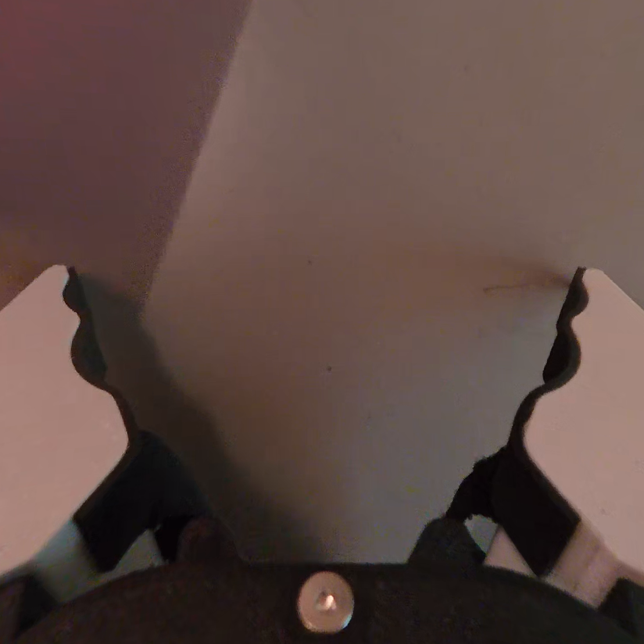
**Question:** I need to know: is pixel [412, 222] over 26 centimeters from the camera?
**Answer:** no

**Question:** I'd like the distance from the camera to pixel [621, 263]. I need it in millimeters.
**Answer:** around 136 millimeters

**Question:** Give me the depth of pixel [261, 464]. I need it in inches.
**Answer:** around 5.2 inches

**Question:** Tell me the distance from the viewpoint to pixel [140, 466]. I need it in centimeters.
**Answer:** around 7.4 centimeters

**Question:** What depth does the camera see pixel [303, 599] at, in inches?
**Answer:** around 2.1 inches

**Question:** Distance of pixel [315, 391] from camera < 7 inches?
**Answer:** yes

